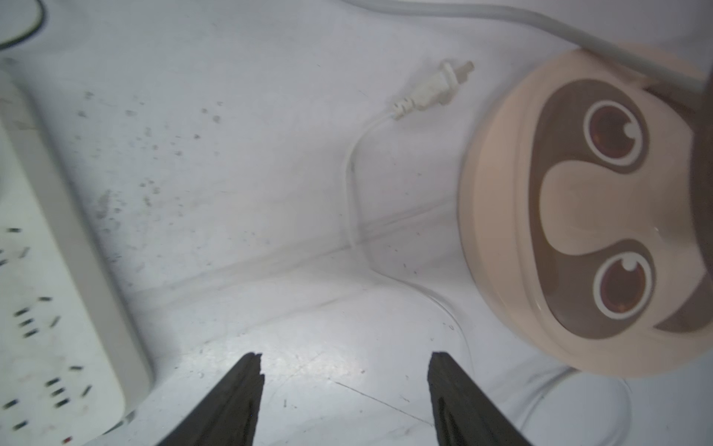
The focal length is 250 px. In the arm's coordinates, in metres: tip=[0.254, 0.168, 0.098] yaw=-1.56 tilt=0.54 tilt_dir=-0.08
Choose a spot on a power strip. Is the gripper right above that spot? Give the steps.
Power strip: at (75, 372)
Going straight down, the gripper lands at: (345, 307)
Error right in the image ~ -0.157 m
Error up in the image ~ -0.027 m
Image right, in the arm's axes = (cos(yaw), sin(yaw)) = (cos(-1.56), sin(-1.56)) = (0.011, -1.000)
Image up, in the arm's axes = (-sin(yaw), cos(yaw)) = (1.000, 0.011)
Move = error right * image right + error up * image up = -0.157 * (0.011, -1.000) + (-0.027) * (1.000, 0.011) = (-0.029, 0.157) m
Target = tip + move = (0.254, 0.168) + (-0.029, 0.157) = (0.225, 0.325) m
Length of the move = sqrt((-0.029)**2 + 0.157**2) = 0.160 m
Lined up (within 0.02 m)? 0.160 >= 0.02, so no
